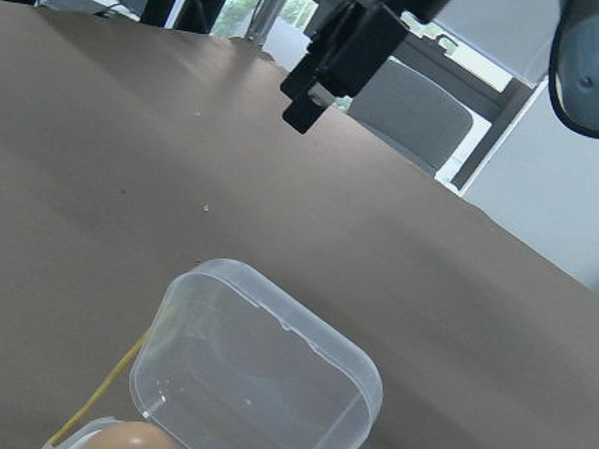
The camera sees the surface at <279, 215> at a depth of 686 mm.
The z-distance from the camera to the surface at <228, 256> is 552 mm.
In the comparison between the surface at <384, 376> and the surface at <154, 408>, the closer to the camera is the surface at <154, 408>.
